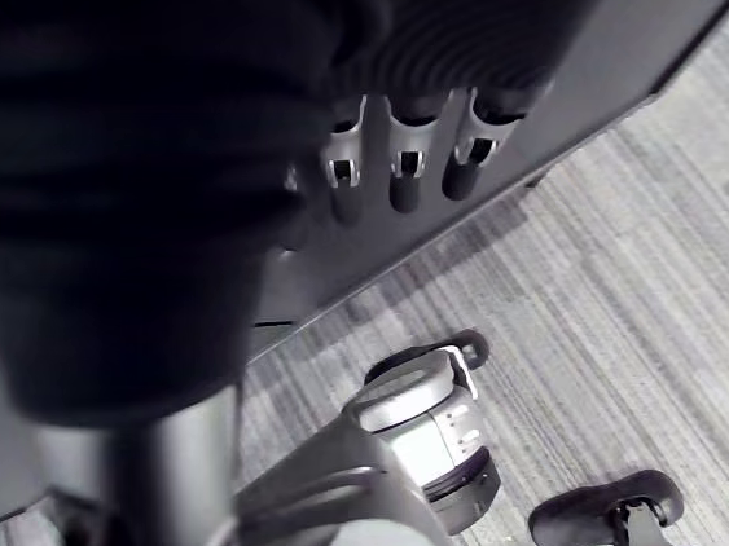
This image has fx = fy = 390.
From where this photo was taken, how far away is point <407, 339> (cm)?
65.8 cm from the camera.
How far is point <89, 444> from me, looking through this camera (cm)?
Around 6.0 cm.
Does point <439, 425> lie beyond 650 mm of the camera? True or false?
False
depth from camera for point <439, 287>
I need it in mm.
It's about 658 mm away.
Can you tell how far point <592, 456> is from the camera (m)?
About 0.571 m from the camera.
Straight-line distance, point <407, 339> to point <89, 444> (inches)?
Somewhere around 24.2 in.
